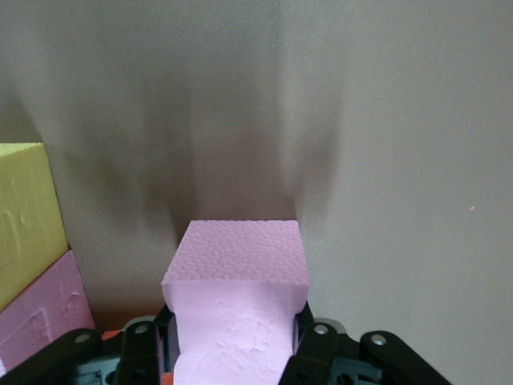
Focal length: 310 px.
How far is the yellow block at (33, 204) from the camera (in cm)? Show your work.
Actual size ≈ 6.7 cm
Endpoints: (33, 143), (33, 280)
Apparent size = 280 - 143 = 137 px
Distance from the camera = focal length * actual size / apparent size = 310 * 6.7 / 137 = 15.2 cm
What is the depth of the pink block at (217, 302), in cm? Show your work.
Actual size ≈ 5.6 cm
Endpoints: (167, 302), (304, 302)
Apparent size = 304 - 167 = 137 px
Distance from the camera = focal length * actual size / apparent size = 310 * 5.6 / 137 = 12.7 cm
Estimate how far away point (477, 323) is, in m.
0.207
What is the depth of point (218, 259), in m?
0.134
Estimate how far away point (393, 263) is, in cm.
18.9
